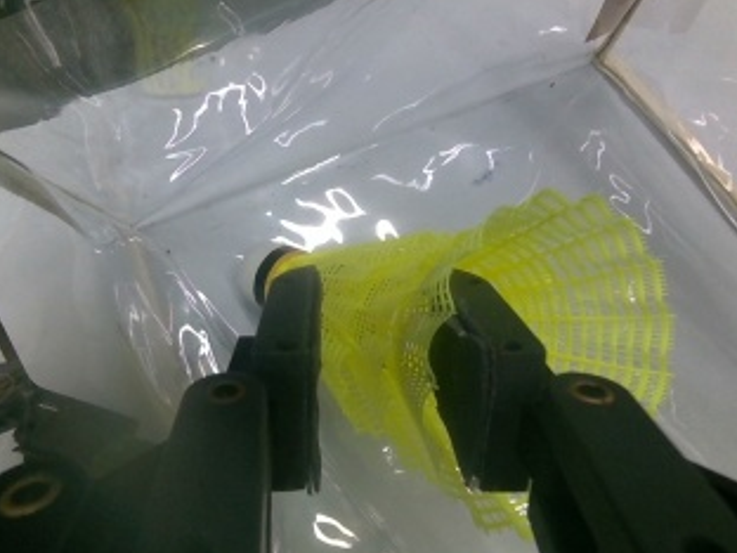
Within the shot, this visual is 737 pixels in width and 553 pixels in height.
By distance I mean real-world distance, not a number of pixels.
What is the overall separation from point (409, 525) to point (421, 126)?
16.8cm

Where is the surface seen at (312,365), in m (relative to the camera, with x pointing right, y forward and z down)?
(-0.008, 0.076, 0.013)

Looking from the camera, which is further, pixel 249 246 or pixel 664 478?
pixel 249 246

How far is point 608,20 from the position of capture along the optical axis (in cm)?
22.1

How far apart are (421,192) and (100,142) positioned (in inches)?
6.02

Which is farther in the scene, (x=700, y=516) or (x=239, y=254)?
(x=239, y=254)

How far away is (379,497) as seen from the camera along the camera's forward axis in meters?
0.18

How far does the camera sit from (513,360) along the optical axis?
0.08 metres

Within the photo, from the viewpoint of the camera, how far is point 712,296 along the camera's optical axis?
215 mm

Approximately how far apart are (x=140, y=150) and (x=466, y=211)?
0.15m

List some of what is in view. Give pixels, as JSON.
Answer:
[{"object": "yellow mesh shuttlecock", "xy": [561, 277]}]

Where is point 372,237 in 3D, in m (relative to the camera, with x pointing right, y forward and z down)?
(0.001, 0.220, -0.017)

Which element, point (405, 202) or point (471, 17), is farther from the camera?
point (471, 17)

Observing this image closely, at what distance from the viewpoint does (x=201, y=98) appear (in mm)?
245

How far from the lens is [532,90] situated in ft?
0.82

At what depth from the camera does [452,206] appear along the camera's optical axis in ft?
0.74

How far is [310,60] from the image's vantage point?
25.5 centimetres

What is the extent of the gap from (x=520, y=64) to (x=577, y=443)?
0.760ft
